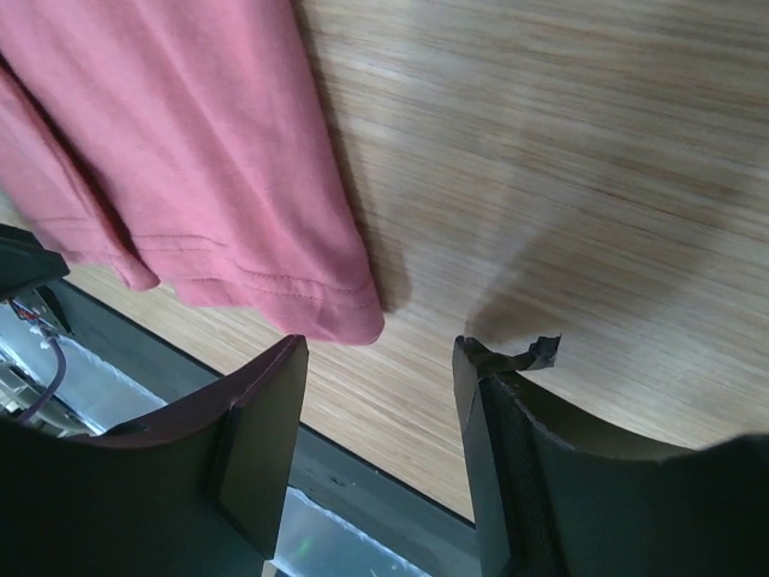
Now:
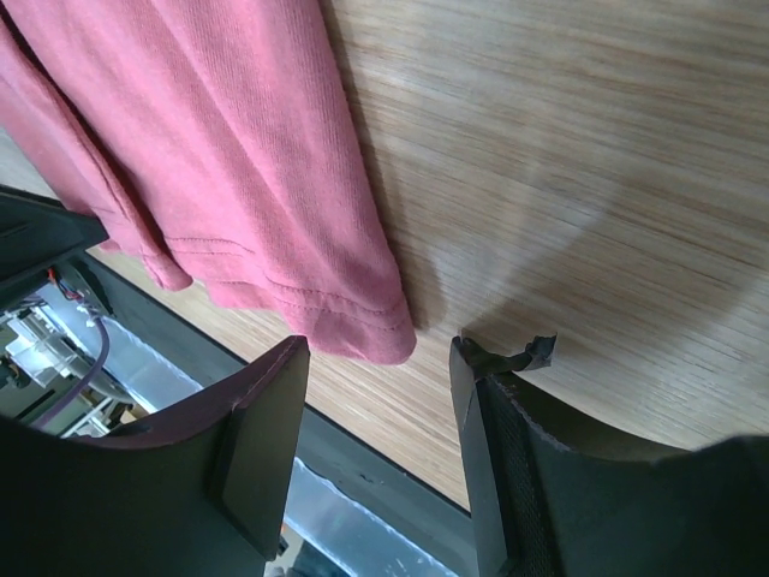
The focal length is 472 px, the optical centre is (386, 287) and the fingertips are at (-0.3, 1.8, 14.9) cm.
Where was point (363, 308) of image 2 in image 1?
[332, 288]
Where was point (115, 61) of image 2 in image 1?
[85, 57]
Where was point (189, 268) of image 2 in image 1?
[156, 267]
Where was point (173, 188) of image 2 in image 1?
[142, 184]
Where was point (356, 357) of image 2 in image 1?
[326, 339]
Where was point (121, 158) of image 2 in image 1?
[88, 156]
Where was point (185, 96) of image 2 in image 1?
[157, 87]
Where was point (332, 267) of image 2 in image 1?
[302, 249]
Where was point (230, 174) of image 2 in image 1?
[200, 165]
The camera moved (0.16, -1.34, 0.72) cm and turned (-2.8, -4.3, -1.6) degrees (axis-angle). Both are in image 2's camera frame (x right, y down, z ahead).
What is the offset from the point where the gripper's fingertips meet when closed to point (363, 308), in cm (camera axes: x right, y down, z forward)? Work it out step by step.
Match in image 1: (332, 288)
Lens distortion: small
Corrected for the turn = (332, 288) rotated by (2.8, 4.3, 1.6) degrees = (368, 264)
Parallax in y = 264 - 308 = -44 px
Pixels from centre = 264 - 287 = -23 px
Depth = (focal length · move down - pixels from centre · move ahead) / parallax = (472 · (-1.34) - (-23) · 0.72) / (-44) = (-632.48 - (-16.56)) / (-44) = -615.92 / (-44) = 14.0 cm
Right of the camera = (x - centre x) · depth / focal length = (363 - 386) · 14.0 / 472 = -0.7 cm
Down from the camera = (y - centre y) · depth / focal length = (308 - 287) · 14.0 / 472 = 0.6 cm
Offset = (right, down, depth) - fingertips = (-0.7, 0.6, 14.0) - (-0.3, 1.8, 14.9) = (-0.4, -1.2, -0.9) cm
Would closing now pinch that exact spot? maybe
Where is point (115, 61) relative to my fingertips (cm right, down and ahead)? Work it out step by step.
Match in image 1: (85, 57)
Lens distortion: small
Corrected for the turn = (85, 57) rotated by (2.8, 4.3, 1.6) degrees = (132, 31)
Parallax in y = 31 - 61 = -30 px
Pixels from centre = 31 - 287 = -256 px
Depth = (focal length · move down - pixels from centre · move ahead) / parallax = (472 · (-1.34) - (-256) · 0.72) / (-30) = (-632.48 - (-184.32)) / (-30) = -448.16 / (-30) = 14.9 cm
Right of the camera ≈ -8.7 cm
Down from the camera ≈ -7.2 cm
Offset = (right, down, depth) - fingertips = (-8.7, -7.2, 14.9) - (-0.3, 1.8, 14.9) = (-8.4, -9.0, 0.0) cm
Would closing now pinch that exact spot? no
